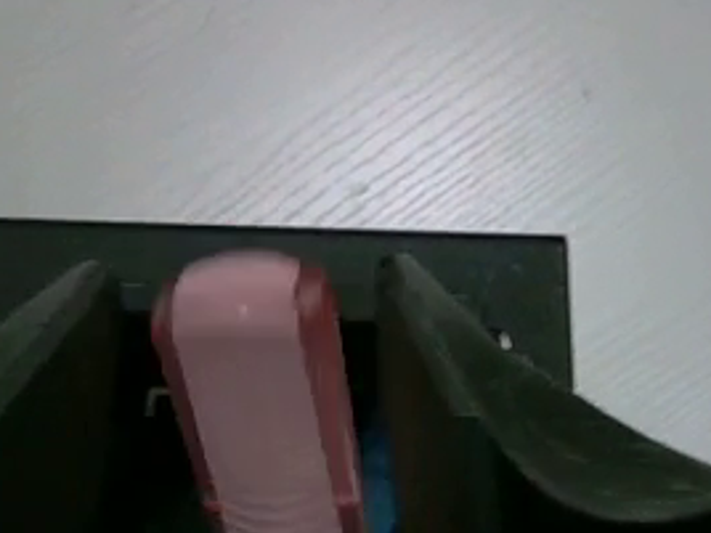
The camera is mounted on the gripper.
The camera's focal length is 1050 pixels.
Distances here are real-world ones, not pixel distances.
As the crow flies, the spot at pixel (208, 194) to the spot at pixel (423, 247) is 15 centimetres.
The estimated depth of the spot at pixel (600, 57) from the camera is 32 centimetres.
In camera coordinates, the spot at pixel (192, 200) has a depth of 30 centimetres.
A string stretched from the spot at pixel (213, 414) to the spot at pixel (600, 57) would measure 21 centimetres.
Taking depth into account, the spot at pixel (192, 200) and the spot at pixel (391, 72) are 7 centimetres apart.
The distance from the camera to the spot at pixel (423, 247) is 17 centimetres.
